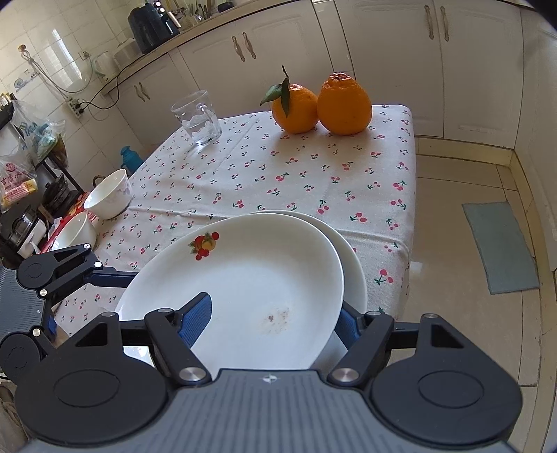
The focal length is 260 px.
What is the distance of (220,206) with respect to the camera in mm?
335

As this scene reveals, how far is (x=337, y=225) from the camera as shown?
9.83 inches

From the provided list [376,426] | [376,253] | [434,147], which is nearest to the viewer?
[376,426]

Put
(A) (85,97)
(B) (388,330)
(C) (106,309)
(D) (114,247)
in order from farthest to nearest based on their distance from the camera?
(A) (85,97), (D) (114,247), (C) (106,309), (B) (388,330)

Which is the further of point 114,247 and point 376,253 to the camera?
point 114,247

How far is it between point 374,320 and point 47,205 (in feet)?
5.701

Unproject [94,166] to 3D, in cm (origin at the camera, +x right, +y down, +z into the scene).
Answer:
(-126.5, -52.3, 150.8)

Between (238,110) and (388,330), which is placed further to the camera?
(238,110)

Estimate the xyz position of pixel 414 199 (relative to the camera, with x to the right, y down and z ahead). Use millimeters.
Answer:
(158, -44, 251)

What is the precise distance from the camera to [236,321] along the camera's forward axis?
0.174m

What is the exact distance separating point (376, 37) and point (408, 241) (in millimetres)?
938

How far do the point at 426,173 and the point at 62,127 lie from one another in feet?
5.809

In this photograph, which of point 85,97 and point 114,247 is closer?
point 114,247

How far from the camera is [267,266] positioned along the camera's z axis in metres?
0.191

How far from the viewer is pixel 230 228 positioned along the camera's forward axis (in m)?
0.207

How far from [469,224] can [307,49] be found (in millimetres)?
932

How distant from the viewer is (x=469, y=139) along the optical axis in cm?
82.8

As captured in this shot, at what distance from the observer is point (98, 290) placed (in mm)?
317

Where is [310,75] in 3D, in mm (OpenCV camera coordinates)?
(179, -712, 955)

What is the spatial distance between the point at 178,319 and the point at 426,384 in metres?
0.095

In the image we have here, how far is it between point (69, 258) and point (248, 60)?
117.2 centimetres

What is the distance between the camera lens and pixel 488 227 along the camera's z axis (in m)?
0.690

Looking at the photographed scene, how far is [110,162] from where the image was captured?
5.305 feet
